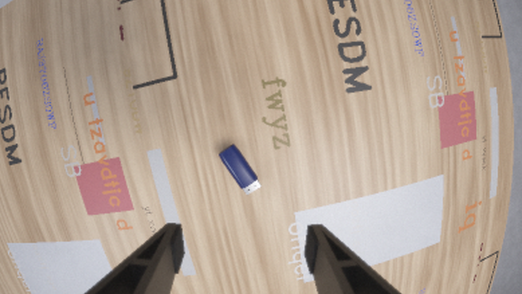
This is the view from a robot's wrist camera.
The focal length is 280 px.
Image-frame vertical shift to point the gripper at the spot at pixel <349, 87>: up
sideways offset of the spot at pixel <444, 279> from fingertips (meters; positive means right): +0.231
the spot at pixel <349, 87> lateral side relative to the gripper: right
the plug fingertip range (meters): 0.102
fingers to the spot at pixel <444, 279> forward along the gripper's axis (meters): 0.099
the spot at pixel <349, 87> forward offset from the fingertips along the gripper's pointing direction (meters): 0.118
